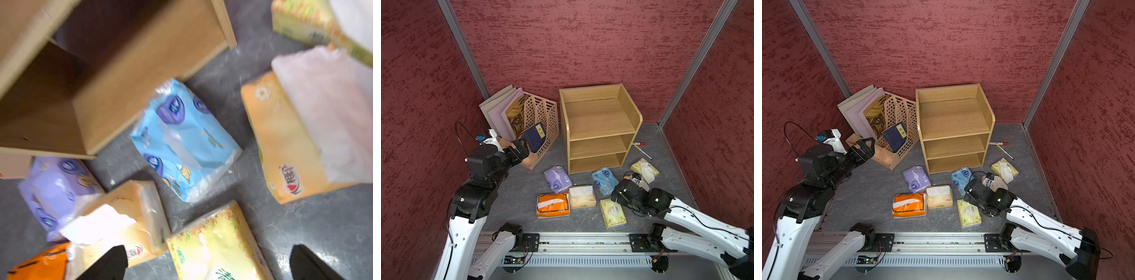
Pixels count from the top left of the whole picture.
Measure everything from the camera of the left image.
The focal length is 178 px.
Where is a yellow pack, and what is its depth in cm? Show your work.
Location: (281, 143)
Opposite edges: (241, 91), (319, 193)
Size in the image = sqrt((319 - 241)^2 + (193 - 91)^2) = 128 px
Actual size ≈ 12.4 cm
Distance = focal length * actual size / size in the image = 178 * 12.4 / 128 = 17.2 cm
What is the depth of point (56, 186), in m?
0.292
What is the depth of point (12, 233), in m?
0.433
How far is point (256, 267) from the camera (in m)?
0.178
